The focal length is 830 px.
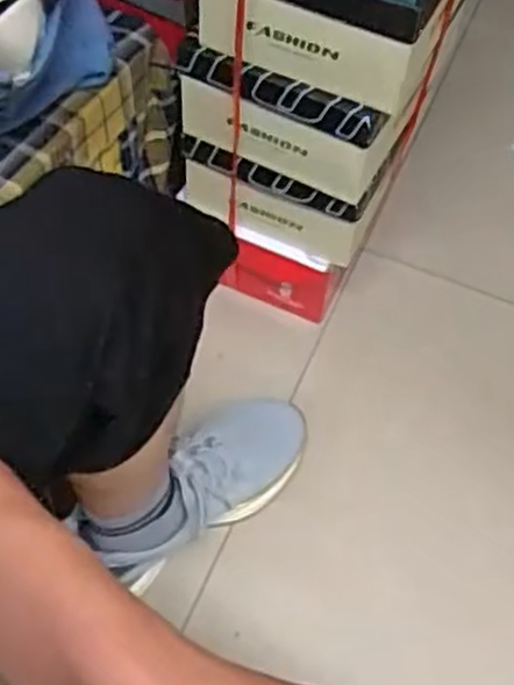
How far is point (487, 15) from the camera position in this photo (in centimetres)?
131.4

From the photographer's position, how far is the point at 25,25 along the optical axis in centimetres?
65.1

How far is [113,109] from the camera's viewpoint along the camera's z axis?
819mm

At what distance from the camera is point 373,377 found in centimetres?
100.2

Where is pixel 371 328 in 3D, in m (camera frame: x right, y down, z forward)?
(0.145, -0.019, 1.039)

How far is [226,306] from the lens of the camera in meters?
1.04

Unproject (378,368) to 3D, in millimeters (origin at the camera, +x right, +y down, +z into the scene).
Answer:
(148, 29, 1009)

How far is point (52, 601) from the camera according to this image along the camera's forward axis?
28.7 cm

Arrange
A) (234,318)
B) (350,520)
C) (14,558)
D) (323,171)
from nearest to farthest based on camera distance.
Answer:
(14,558)
(323,171)
(350,520)
(234,318)

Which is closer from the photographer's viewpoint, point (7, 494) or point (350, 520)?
point (7, 494)

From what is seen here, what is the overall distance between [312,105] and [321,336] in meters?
0.35

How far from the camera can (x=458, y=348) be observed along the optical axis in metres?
1.02

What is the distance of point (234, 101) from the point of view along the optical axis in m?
0.80

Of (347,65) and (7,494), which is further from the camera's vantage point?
(347,65)

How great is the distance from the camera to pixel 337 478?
93.2 cm

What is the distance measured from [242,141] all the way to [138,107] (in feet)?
0.42

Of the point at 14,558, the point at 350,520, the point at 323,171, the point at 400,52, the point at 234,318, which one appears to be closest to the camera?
the point at 14,558

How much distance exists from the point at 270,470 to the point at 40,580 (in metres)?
0.61

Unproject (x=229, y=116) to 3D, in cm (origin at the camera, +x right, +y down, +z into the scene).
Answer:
(-2.8, -23.0, 82.1)

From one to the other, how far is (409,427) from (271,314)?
21.7cm

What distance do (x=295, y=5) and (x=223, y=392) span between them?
487 millimetres

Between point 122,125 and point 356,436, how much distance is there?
433 millimetres

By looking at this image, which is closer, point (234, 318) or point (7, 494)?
point (7, 494)
